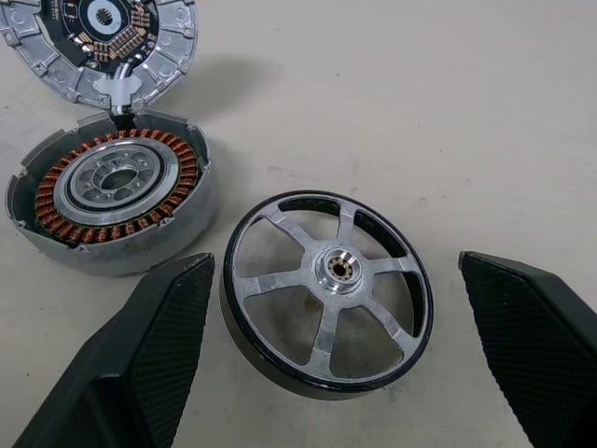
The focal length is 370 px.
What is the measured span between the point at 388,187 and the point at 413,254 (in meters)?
0.051

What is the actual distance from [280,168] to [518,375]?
0.140m

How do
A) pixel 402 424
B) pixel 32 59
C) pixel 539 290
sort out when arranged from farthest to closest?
pixel 32 59 → pixel 402 424 → pixel 539 290

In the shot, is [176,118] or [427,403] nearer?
[427,403]

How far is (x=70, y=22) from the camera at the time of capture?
0.164m

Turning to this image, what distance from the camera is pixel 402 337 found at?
12.3cm

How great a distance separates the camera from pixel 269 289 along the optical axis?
125 millimetres

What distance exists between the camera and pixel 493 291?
0.087 meters

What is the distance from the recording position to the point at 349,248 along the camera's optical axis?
0.445ft

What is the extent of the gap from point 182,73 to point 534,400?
0.191 meters

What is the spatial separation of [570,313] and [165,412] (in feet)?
0.251

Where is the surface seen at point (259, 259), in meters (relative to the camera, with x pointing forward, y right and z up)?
(0.156, -0.015, -0.014)

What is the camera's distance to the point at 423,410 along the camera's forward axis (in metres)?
0.122

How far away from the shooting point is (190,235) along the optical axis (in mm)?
157

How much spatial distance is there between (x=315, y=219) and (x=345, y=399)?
0.255 ft

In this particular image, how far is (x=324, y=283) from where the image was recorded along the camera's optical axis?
130 millimetres

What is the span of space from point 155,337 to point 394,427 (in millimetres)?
93

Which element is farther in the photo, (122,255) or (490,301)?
(122,255)

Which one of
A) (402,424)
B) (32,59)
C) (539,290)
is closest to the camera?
(539,290)

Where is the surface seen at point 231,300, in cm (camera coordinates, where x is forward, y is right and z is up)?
(11.7, -2.0, -2.3)

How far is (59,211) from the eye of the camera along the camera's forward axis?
0.151 meters

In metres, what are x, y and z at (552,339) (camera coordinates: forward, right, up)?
(0.067, 0.047, -0.021)

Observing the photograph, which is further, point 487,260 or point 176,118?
point 176,118
